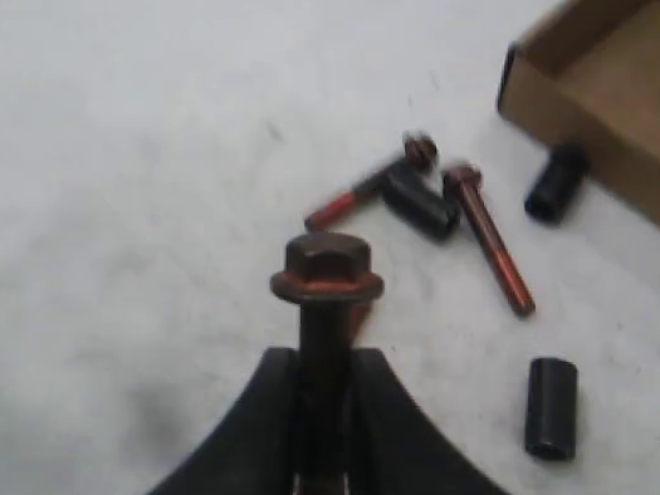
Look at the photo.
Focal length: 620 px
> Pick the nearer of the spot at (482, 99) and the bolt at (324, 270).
bolt at (324, 270)
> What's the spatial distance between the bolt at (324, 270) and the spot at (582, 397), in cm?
18.5
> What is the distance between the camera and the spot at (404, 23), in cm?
36.0
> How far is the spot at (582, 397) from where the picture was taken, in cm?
24.9
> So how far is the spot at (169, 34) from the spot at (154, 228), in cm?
13.4
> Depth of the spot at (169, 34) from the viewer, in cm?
35.8
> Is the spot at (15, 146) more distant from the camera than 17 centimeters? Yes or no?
Yes
